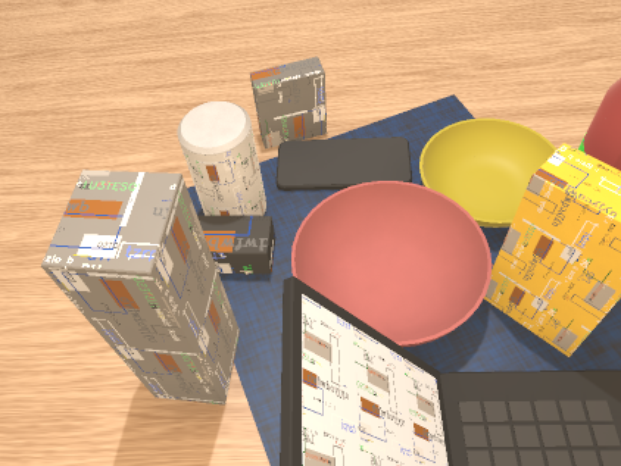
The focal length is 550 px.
Measured from the camera, the box @ (290, 102) is 588 millimeters away.
The range from the camera to point (449, 291) is 494 millimeters.
Looking through the camera, the bowl @ (395, 259) is about 529 millimeters away.
